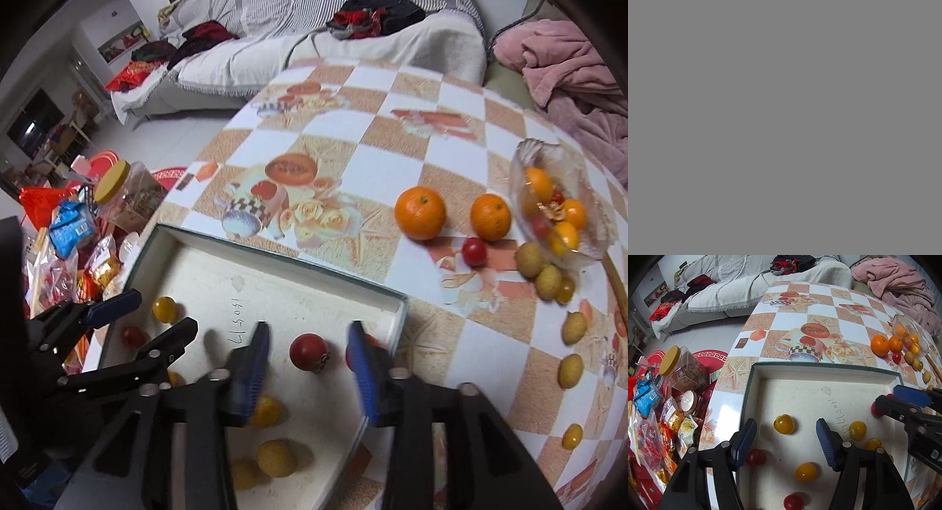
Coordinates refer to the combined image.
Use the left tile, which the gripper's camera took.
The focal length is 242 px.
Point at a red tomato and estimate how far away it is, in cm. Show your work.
Position in the image: (308, 352)
Edges: (291, 342), (326, 363)
Size in the image = √((326 - 291)² + (363 - 342)²) = 41 px
True size ≈ 2.4 cm
Distance = focal length · true size / size in the image = 242 · 2.4 / 41 = 14.2 cm
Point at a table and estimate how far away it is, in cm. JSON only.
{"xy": [354, 128], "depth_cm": 22.5}
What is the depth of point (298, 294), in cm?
16.8
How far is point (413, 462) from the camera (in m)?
0.04
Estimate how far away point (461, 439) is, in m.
0.05
